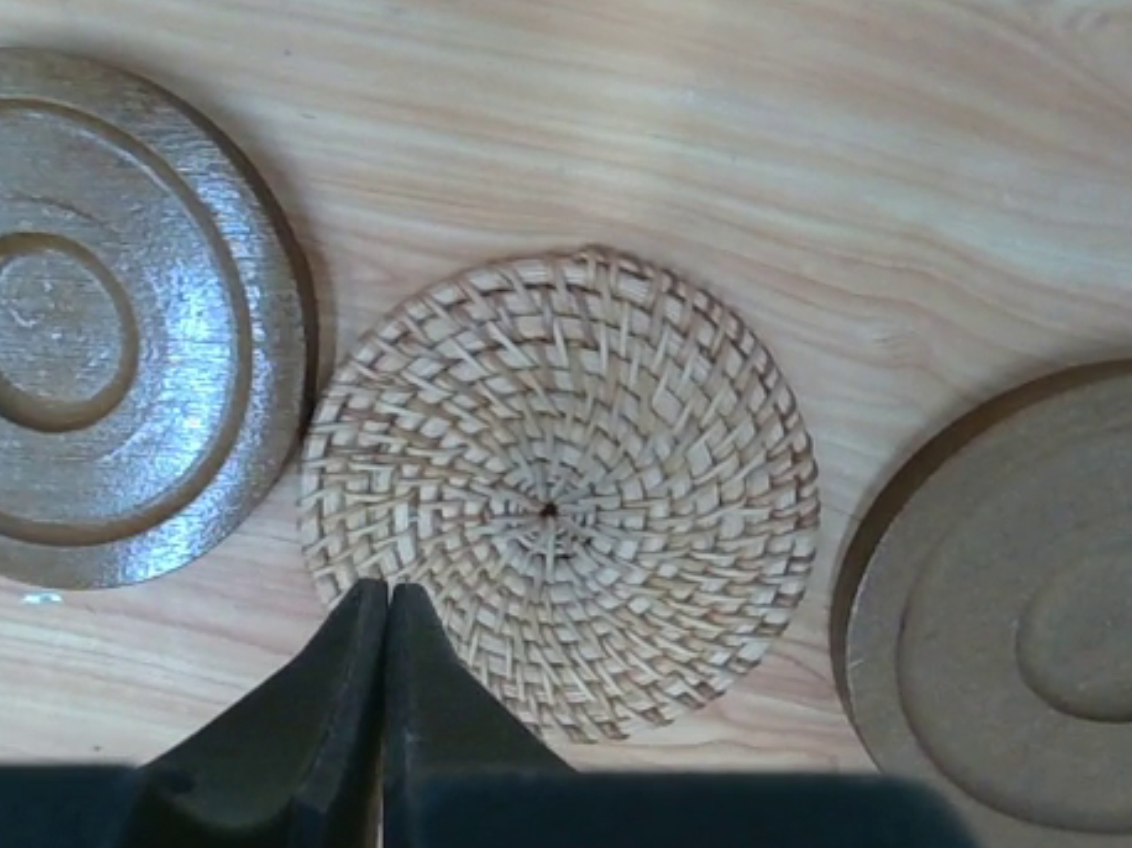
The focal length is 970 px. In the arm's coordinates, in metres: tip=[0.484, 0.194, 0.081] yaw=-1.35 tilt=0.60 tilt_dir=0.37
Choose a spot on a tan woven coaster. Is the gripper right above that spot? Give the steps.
Tan woven coaster: pixel (562, 443)
Where the gripper would land: (425, 504)
Offset right in the picture ~ 0.028 m
Offset up in the picture ~ 0.013 m
Picture right, in the arm's axes = (cos(yaw), sin(yaw)) = (cos(-1.35), sin(-1.35)) = (0.219, -0.976)
Picture up, in the arm's axes = (-sin(yaw), cos(yaw)) = (0.976, 0.219)
Move = offset right * picture right + offset up * picture up = 0.028 * (0.219, -0.976) + 0.013 * (0.976, 0.219) = (0.019, -0.024) m
Target = tip + move = (0.484, 0.194) + (0.019, -0.024) = (0.503, 0.170) m
Distance to move = sqrt(0.019**2 + (-0.024)**2) = 0.031 m
Lined up (within 0.02 m)? 0.031 >= 0.02, so no
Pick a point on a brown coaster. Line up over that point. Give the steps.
Brown coaster: pixel (1034, 592)
Where the gripper would land: (425, 504)
Offset right in the picture ~ 0.122 m
Offset up in the picture ~ -0.013 m
Picture right, in the arm's axes = (cos(yaw), sin(yaw)) = (cos(-1.35), sin(-1.35)) = (0.219, -0.976)
Picture up, in the arm's axes = (-sin(yaw), cos(yaw)) = (0.976, 0.219)
Move = offset right * picture right + offset up * picture up = 0.122 * (0.219, -0.976) + (-0.013) * (0.976, 0.219) = (0.014, -0.122) m
Target = tip + move = (0.484, 0.194) + (0.014, -0.122) = (0.498, 0.072) m
Distance to move = sqrt(0.014**2 + (-0.122)**2) = 0.123 m
Already lined up (within 0.02 m)? 0.123 >= 0.02, so no
